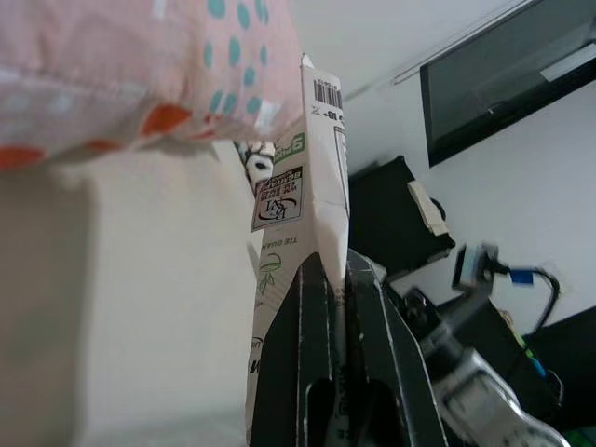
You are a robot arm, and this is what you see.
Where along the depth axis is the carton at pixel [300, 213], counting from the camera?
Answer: 123 mm
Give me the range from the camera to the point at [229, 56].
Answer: 217 mm
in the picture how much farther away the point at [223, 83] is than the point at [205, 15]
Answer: 30 mm
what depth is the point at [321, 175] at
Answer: 115 mm
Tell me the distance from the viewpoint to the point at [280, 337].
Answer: 71 mm
